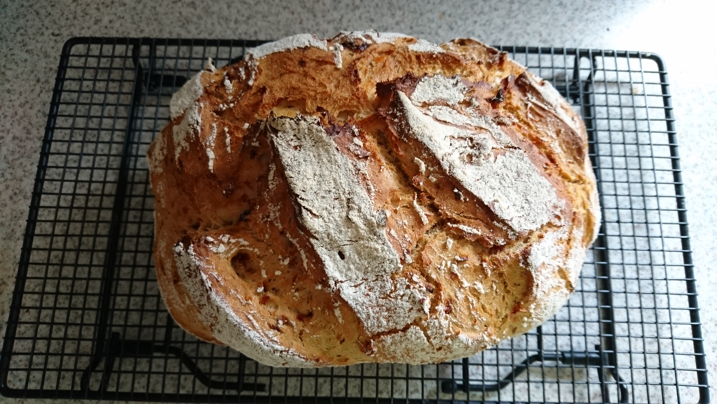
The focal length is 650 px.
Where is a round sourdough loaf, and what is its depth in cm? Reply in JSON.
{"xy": [369, 200], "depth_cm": 35.5}
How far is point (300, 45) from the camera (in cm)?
39.5
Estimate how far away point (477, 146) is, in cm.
37.2
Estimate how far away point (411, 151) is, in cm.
36.5
